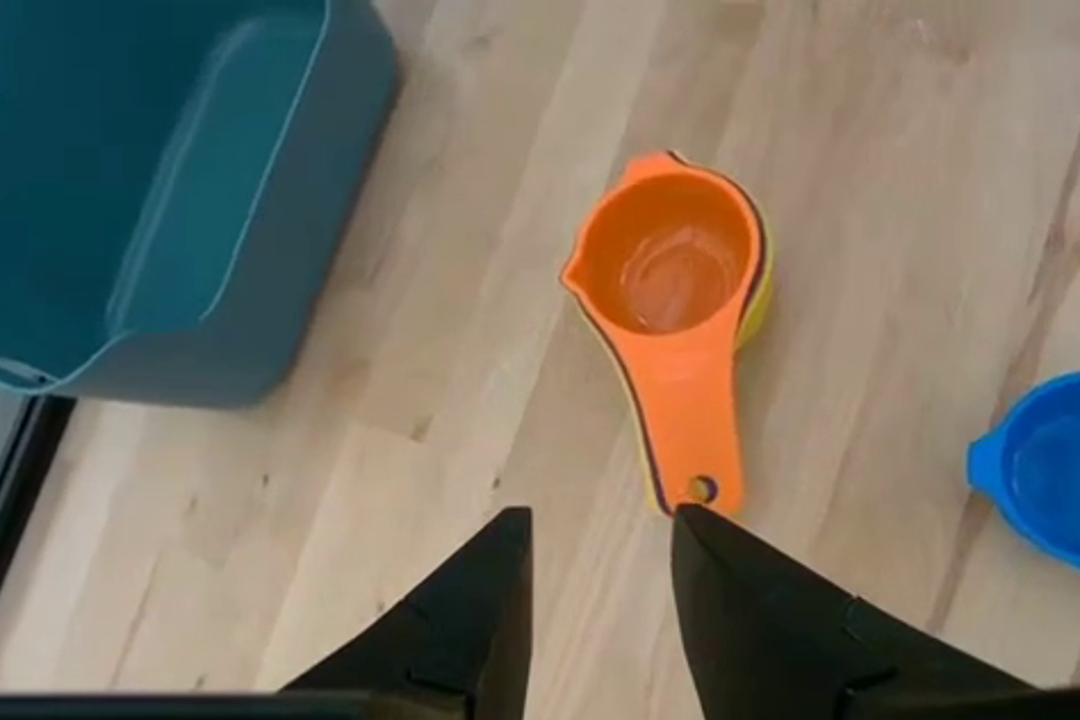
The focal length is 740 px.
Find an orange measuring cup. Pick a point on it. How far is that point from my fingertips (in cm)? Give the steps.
Where the fingertips would meet: pixel (612, 546), depth: about 11.0 cm
Orange measuring cup: pixel (666, 274), depth: about 31.8 cm
Ahead = object depth - fingertip depth = 31.8 - 11.0 = 20.8 cm
Right of the fingertips: about 4.3 cm
Down from the fingertips: about -8.1 cm
Distance = sqrt(ahead^2 + right^2 + down^2) = sqrt(20.8^2 + 4.3^2 + (-8.1)^2) = 22.7 cm
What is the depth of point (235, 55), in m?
0.471
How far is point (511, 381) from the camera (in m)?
0.357
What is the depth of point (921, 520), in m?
0.280
